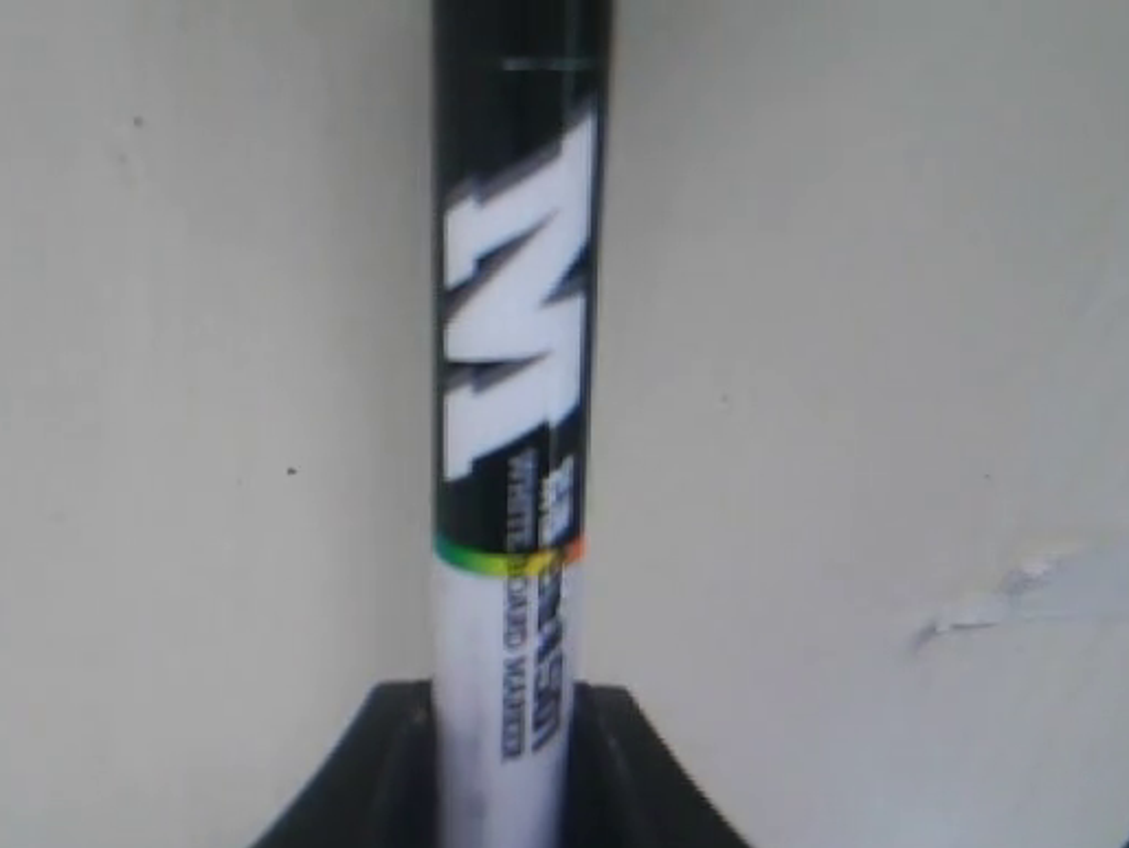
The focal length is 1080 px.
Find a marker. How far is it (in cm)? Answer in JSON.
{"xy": [519, 64], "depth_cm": 8.1}
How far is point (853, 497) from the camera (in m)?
0.176
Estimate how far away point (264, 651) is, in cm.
18.0
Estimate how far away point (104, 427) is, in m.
0.150
